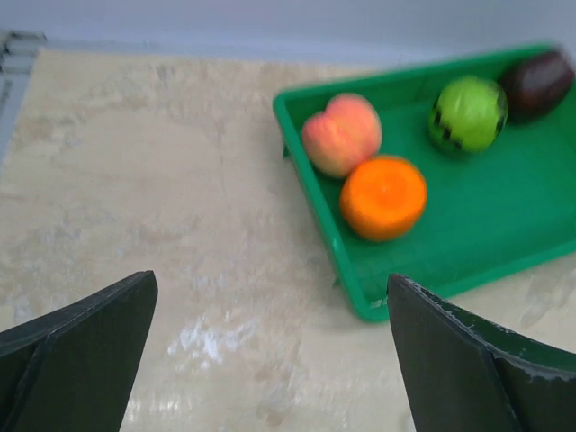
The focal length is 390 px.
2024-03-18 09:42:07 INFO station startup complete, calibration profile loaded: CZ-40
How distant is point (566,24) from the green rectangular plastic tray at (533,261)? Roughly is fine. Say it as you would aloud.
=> thirty-six centimetres
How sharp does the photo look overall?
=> Slightly blurry and soft
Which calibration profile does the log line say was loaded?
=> CZ-40
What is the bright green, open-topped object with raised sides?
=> A tray
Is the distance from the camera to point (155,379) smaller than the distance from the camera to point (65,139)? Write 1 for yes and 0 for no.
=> 1
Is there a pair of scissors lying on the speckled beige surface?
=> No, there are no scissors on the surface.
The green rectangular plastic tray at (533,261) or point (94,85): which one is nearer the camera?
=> the green rectangular plastic tray at (533,261)
